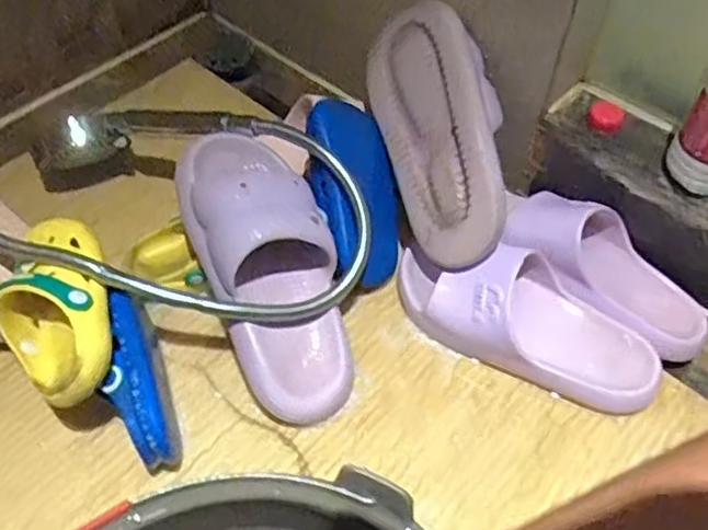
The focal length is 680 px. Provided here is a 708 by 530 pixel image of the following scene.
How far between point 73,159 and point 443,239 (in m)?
0.39

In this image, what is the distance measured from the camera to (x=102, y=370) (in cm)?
51.1

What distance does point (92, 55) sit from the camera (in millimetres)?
893

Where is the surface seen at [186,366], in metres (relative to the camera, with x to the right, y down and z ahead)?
(-0.151, 0.091, 0.612)

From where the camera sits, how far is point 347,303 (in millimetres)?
647

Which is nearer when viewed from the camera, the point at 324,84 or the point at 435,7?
the point at 435,7

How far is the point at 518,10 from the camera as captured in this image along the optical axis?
59.4cm

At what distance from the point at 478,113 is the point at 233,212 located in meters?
0.23

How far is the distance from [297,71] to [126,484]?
55.1 centimetres

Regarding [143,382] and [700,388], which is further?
[700,388]

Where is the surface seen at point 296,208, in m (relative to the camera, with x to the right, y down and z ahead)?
(-0.049, -0.048, 0.573)

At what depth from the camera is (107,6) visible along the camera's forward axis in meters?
0.86

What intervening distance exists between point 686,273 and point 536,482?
0.843 ft

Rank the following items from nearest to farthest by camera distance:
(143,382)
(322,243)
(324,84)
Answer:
1. (143,382)
2. (322,243)
3. (324,84)

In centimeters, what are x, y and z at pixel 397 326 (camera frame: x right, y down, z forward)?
(4.0, 5.7, 62.3)

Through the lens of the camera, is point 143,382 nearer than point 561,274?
Yes

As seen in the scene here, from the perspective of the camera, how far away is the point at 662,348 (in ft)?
1.95

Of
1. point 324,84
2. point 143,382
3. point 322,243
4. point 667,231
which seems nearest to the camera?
point 143,382

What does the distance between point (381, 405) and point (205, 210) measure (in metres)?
0.23

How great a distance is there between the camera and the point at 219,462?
553 millimetres

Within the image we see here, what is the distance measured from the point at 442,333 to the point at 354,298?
0.304 ft

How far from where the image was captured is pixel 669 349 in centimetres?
59.1

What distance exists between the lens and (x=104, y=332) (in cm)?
52.3
